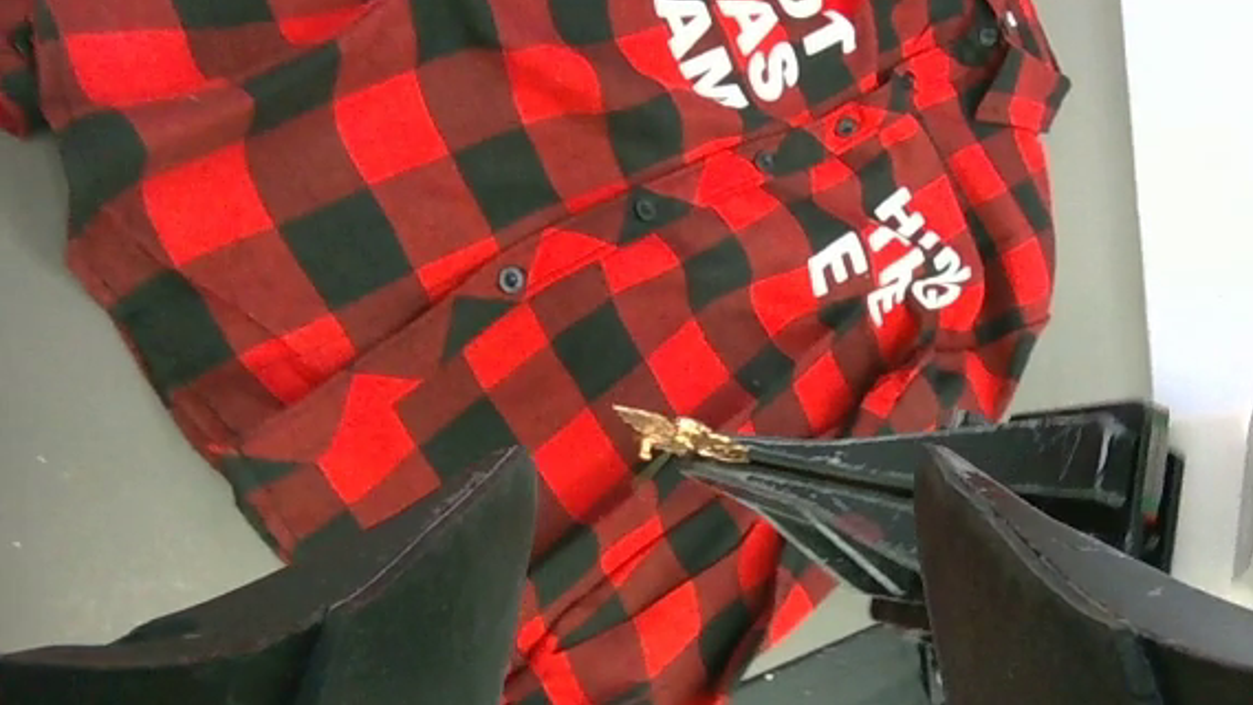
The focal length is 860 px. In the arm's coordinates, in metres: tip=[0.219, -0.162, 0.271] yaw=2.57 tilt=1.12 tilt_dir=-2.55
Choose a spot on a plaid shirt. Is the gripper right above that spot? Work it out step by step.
Plaid shirt: pixel (474, 137)
Where the gripper would land: (340, 456)
Error right in the picture ≈ 0.052 m
Error up in the picture ≈ 0.143 m
Picture right, in the arm's axes = (cos(yaw), sin(yaw)) = (cos(2.57), sin(2.57)) = (-0.841, 0.541)
Picture up, in the arm's axes = (-sin(yaw), cos(yaw)) = (-0.541, -0.841)
Move = error right × picture right + error up × picture up = 0.052 × (-0.841, 0.541) + 0.143 × (-0.541, -0.841) = (-0.121, -0.092) m
New position = tip + move = (0.219, -0.162) + (-0.121, -0.092) = (0.098, -0.254) m
Length of the move = √((-0.121)² + (-0.092)²) = 0.152 m
Lined up (within 0.02 m)? 0.152 ≥ 0.02, so no
